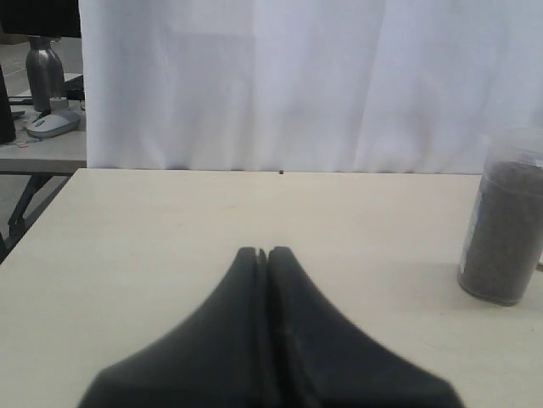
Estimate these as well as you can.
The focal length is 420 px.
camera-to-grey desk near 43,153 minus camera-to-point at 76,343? ~38.3 cm
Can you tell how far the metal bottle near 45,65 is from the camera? ~90.4 cm
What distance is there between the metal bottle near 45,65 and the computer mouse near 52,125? ~17.7 cm
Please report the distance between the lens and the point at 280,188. ~63.8 cm
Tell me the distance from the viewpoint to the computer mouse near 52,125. ~81.5 cm
